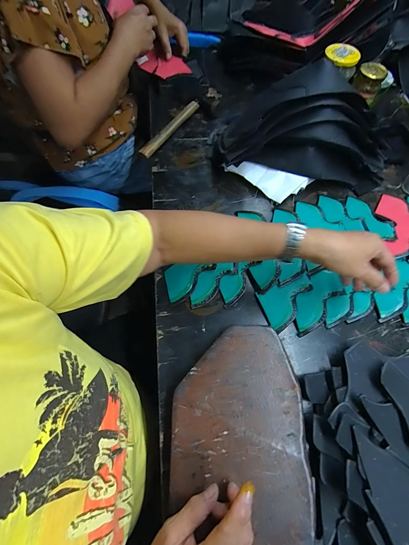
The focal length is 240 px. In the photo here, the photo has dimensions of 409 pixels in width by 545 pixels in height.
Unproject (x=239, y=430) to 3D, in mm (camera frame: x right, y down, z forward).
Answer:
(46, 208, 322)

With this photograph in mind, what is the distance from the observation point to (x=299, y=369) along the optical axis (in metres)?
0.374

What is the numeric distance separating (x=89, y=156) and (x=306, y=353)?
2.396ft

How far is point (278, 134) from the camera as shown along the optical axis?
45.4 centimetres

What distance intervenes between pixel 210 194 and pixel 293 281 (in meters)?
0.248

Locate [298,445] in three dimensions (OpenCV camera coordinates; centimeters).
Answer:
(12.1, 22.3, 31.5)

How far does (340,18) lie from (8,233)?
2.544ft

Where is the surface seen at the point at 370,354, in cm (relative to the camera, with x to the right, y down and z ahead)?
(24.3, 12.0, 35.7)

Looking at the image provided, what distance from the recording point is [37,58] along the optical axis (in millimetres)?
440

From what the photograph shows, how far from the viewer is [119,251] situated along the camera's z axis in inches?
10.10

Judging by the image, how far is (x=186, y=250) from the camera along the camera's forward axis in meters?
0.322

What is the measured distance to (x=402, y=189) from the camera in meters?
0.529

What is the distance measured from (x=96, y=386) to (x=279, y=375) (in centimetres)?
24.3

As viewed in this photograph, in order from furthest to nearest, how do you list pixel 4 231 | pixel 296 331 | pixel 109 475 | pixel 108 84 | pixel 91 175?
pixel 91 175, pixel 108 84, pixel 296 331, pixel 109 475, pixel 4 231

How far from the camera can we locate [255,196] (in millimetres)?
508

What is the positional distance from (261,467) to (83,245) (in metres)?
0.333

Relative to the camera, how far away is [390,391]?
32.3 cm

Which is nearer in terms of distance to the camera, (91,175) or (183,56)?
(183,56)

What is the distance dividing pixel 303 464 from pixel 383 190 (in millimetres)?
537

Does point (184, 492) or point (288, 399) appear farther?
point (288, 399)

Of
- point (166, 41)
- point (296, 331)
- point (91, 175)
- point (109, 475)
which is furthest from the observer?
point (91, 175)

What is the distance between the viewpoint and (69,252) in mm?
212
